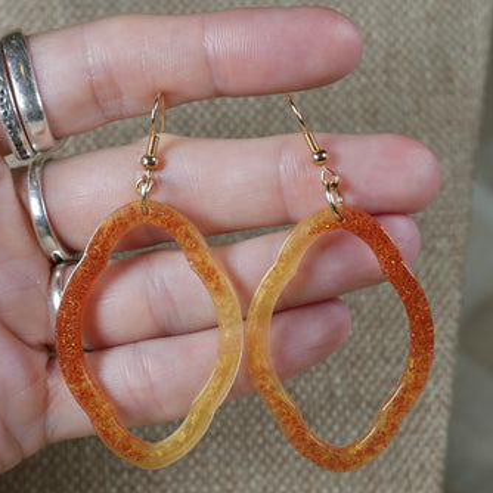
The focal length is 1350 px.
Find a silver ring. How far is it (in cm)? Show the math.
Position in the image: (27, 92)
Edges: (9, 33), (45, 151)
Apparent size = √((45 − 9)² + (151 − 33)²) = 123 px
Physical size ≈ 2.1 cm
Depth = focal length × physical size ÷ apparent size = 1350 × 2.1 ÷ 123 = 23.0 cm
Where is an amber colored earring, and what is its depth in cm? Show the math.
Position in the image: (278, 285)
Edges: (287, 96), (346, 468)
Apparent size = √((346 − 287)² + (468 − 96)²) = 377 px
Physical size ≈ 6.4 cm
Depth = focal length × physical size ÷ apparent size = 1350 × 6.4 ÷ 377 = 22.9 cm
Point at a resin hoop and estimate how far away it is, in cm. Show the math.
Position in the image: (78, 360)
Edges: (146, 204), (149, 467)
Apparent size = √((149 − 146)² + (467 − 204)²) = 263 px
Physical size ≈ 4.4 cm
Depth = focal length × physical size ÷ apparent size = 1350 × 4.4 ÷ 263 = 22.6 cm
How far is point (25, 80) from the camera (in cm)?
22.6
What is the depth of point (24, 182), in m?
0.235
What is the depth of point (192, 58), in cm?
22.7
